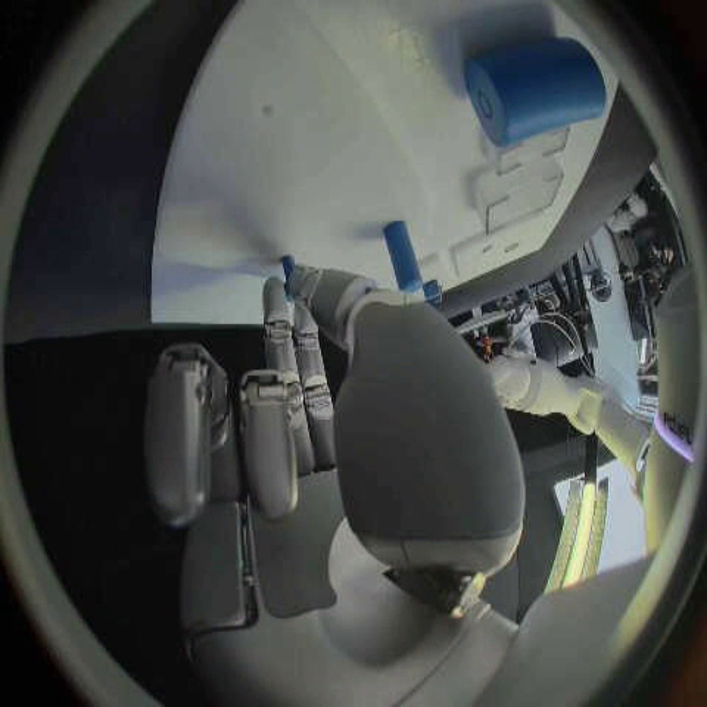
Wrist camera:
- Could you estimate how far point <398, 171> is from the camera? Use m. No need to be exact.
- about 0.09 metres
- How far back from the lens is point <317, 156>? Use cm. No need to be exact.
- about 7 centimetres
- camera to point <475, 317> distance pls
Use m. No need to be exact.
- about 1.35 metres
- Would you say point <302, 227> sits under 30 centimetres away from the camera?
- yes
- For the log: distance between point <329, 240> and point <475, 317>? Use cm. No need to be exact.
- about 158 centimetres
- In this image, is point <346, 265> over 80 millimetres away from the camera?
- yes
